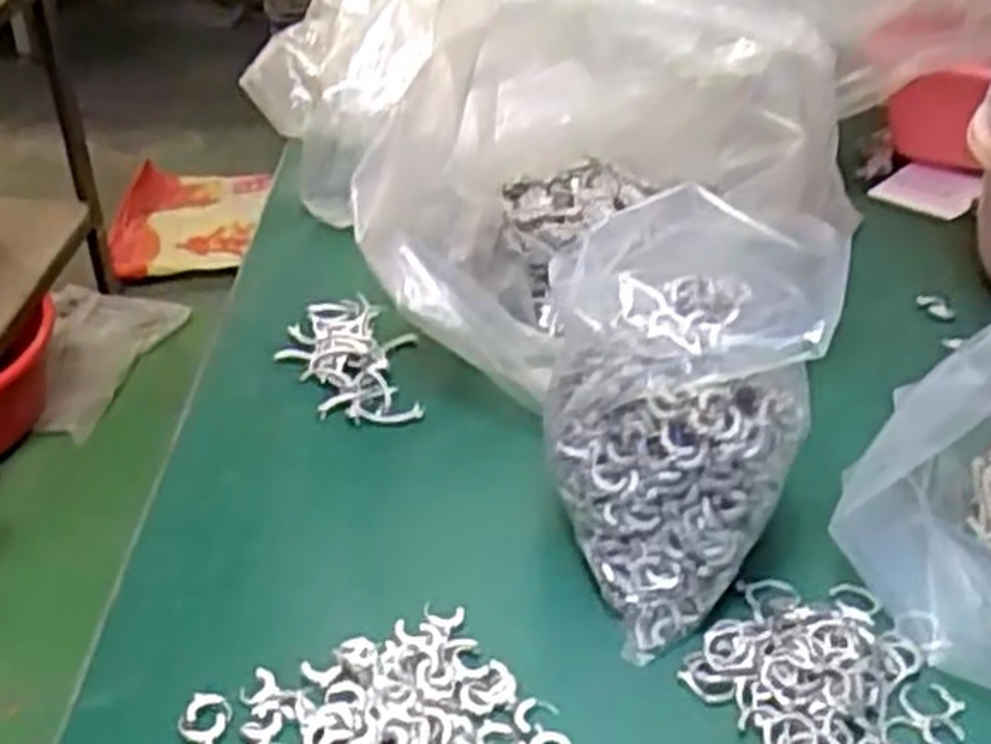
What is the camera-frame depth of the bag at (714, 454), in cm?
41.2
